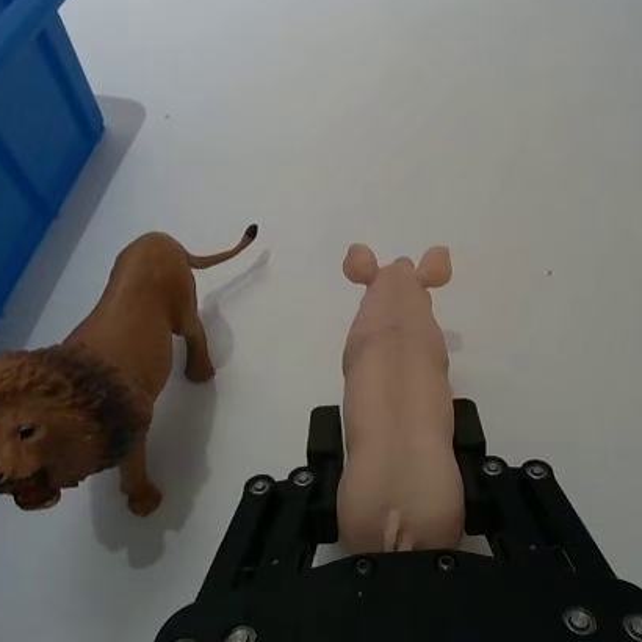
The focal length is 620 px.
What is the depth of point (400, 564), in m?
0.112
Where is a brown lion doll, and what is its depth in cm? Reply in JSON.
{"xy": [99, 378], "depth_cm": 13.9}
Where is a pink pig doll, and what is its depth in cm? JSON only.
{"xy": [393, 362], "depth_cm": 15.7}
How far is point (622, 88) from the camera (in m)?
0.292
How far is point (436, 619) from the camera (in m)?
0.099
